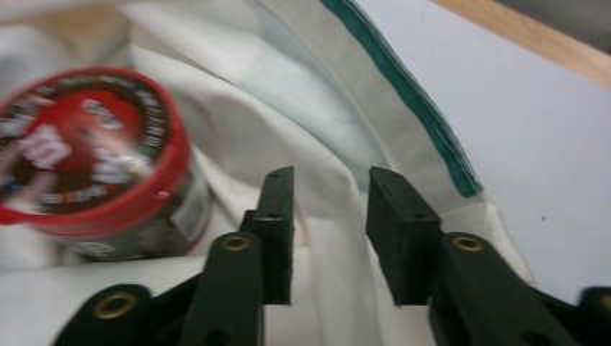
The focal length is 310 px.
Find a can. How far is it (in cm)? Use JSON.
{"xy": [103, 183], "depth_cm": 9.7}
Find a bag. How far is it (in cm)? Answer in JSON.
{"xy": [297, 94], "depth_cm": 14.7}
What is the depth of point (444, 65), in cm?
25.5
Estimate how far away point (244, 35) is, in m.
0.158
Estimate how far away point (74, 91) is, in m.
0.112
